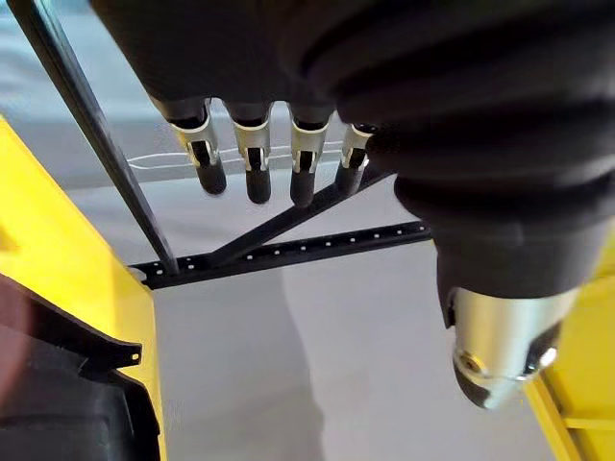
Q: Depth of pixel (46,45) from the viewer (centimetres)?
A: Its depth is about 21.7 centimetres.
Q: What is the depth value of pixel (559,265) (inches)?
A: 2.7 inches, roughly.
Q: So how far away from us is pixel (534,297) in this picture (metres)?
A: It's 0.084 metres away.
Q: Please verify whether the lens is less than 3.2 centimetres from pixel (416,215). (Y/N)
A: N.
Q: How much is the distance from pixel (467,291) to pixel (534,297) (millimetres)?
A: About 25 millimetres.
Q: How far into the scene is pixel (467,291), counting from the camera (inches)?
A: Maybe 4.3 inches.
